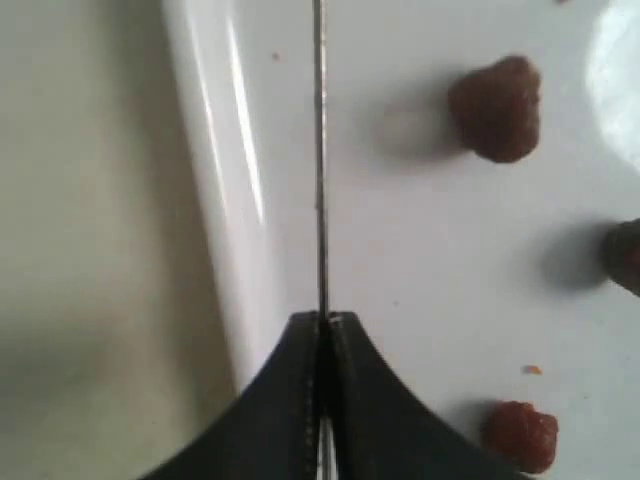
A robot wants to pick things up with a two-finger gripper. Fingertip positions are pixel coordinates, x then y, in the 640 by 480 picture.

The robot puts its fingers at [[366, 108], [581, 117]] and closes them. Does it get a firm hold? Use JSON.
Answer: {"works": true}

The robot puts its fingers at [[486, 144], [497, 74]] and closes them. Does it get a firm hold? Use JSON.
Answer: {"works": false, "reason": "too_narrow"}

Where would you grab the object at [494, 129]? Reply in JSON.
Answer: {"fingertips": [[411, 111], [542, 109]]}

